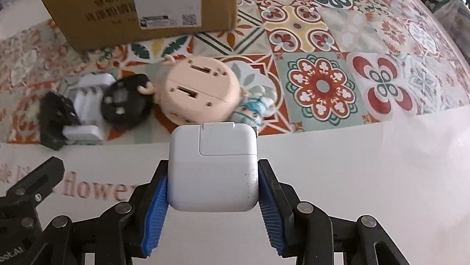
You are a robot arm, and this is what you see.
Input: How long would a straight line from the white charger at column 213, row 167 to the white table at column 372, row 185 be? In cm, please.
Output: I get 16.4 cm.
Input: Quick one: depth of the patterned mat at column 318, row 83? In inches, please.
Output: Roughly 8.6 in from the viewpoint.
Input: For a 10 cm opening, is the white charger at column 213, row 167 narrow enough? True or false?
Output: True
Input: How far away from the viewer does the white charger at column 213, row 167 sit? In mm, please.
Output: Its depth is about 100 mm.
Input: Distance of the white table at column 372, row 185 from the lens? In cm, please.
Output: Approximately 15.7 cm.
